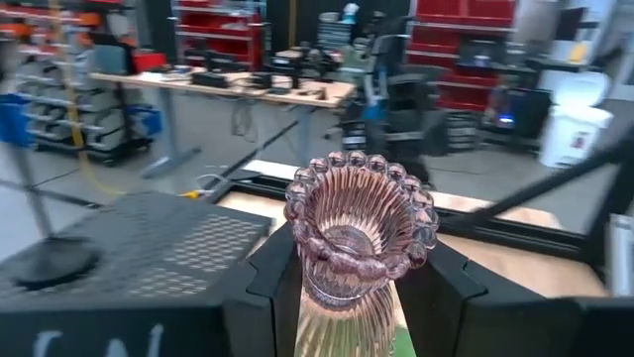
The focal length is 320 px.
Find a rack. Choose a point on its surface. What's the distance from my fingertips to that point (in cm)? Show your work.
Where the fingertips would meet: pixel (349, 237), depth ≈ 11.0 cm
Rack: pixel (225, 24), depth ≈ 487.8 cm
Ahead = object depth - fingertip depth = 487.8 - 11.0 = 476.8 cm
Right of the fingertips ≈ -145.0 cm
Down from the fingertips ≈ -242.5 cm
Straight-line distance = √(ahead² + right² + down²) = √(476.8² + (-145.0)² + (-242.5)²) = 554.2 cm
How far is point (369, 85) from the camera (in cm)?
333.4
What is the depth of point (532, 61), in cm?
348.9
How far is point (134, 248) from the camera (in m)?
0.35
